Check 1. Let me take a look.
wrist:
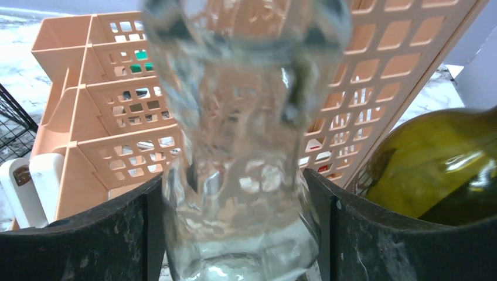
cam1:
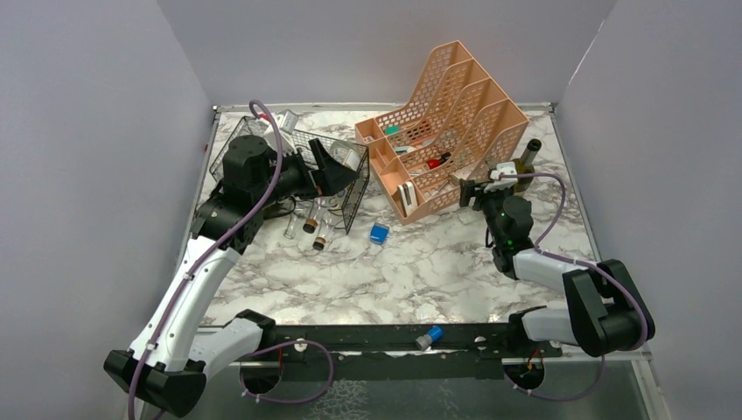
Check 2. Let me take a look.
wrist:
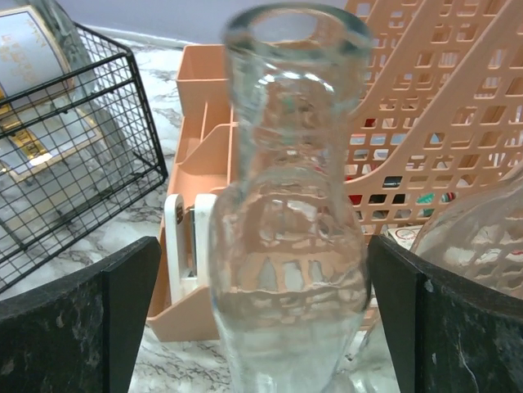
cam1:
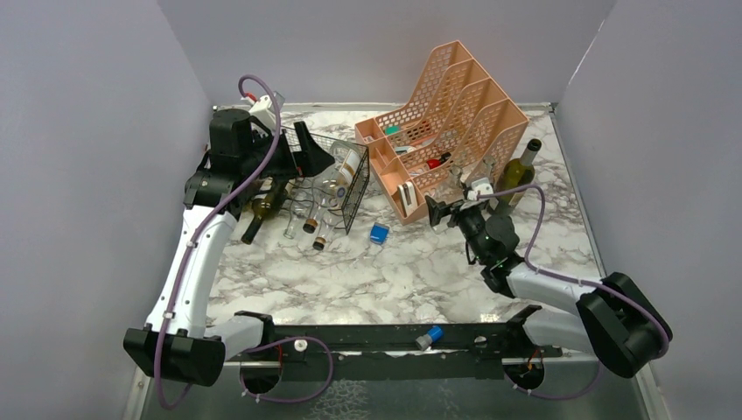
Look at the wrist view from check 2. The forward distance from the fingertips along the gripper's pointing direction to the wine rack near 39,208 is 0.114 meters.
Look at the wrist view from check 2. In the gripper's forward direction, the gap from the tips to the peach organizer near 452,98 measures 0.111 meters.
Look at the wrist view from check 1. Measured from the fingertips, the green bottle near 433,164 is 0.093 meters away.
